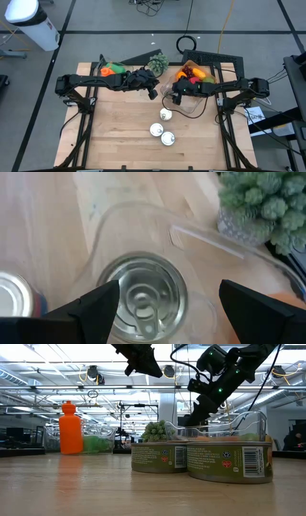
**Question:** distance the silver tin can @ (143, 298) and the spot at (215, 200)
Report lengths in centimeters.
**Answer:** 24.3

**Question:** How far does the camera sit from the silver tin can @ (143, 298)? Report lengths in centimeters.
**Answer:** 19.2

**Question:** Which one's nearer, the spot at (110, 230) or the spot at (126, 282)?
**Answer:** spot at (126, 282)

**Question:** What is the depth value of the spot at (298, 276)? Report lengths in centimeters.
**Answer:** 24.9

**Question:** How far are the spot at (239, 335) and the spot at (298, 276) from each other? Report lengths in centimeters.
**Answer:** 25.0

